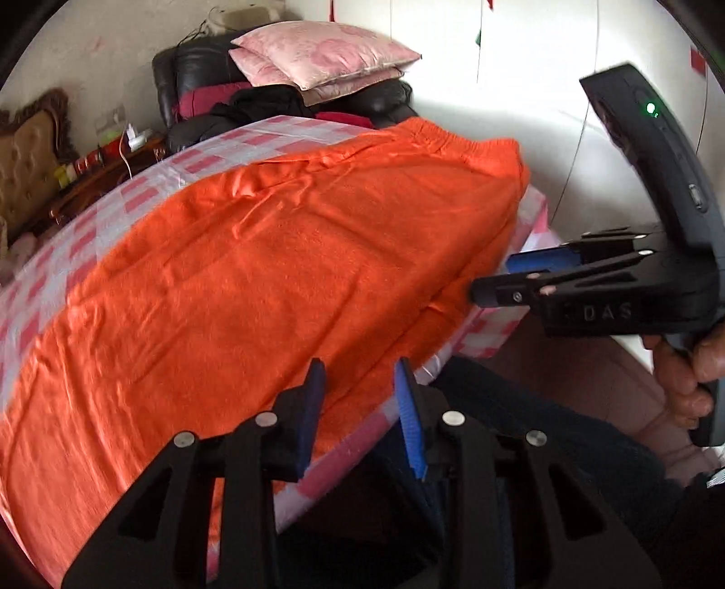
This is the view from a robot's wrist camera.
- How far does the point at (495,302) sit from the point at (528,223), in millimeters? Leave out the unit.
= 123
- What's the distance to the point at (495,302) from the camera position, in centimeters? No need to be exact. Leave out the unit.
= 13
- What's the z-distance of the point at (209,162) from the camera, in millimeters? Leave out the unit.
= 295
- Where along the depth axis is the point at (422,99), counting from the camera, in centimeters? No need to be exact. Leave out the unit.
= 91
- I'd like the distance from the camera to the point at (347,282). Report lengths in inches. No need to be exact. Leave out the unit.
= 6
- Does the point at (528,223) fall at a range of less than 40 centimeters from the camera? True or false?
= True.
